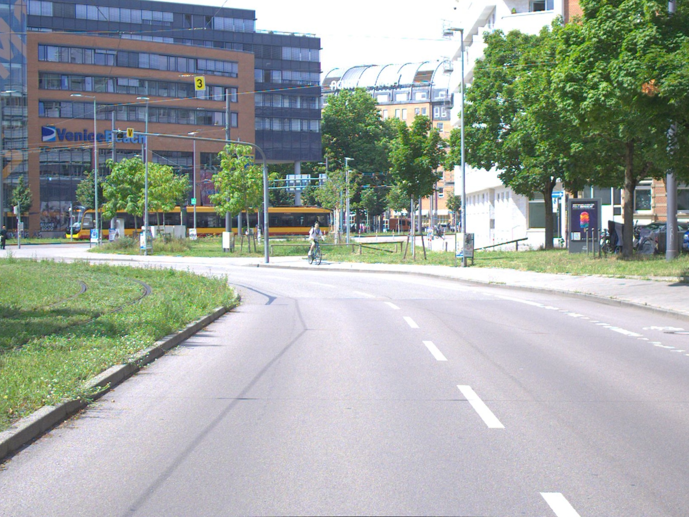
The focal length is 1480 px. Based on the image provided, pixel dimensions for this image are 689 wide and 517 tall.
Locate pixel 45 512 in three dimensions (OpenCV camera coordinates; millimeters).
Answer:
(-1561, 1319, 7737)

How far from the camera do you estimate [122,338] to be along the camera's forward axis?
16705 millimetres

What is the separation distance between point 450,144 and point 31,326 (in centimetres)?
4401

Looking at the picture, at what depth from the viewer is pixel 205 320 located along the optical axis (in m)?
21.5

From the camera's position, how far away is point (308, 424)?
1126 cm

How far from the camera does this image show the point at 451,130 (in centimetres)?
6072

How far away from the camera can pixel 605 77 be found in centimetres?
3468

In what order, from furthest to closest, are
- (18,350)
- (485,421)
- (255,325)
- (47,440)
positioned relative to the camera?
1. (255,325)
2. (18,350)
3. (485,421)
4. (47,440)

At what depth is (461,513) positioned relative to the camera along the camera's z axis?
25.6 ft

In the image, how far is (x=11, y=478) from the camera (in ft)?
28.3

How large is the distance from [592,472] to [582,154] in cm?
4827

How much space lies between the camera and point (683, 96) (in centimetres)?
3496

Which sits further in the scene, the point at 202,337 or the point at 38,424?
the point at 202,337

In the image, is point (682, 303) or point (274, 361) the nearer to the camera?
point (274, 361)

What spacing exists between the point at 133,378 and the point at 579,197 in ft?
211

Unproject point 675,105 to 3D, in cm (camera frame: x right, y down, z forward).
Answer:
(786, -361, 3497)

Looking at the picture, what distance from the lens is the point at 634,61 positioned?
34.0 m

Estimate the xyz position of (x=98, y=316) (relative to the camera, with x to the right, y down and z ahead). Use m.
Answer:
(-3.59, 0.83, 21.57)

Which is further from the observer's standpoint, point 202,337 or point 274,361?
point 202,337

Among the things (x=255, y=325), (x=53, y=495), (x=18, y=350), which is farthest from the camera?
(x=255, y=325)

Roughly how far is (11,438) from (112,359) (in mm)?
5150

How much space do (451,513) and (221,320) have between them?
15.2 meters

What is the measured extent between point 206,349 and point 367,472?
8.79 m
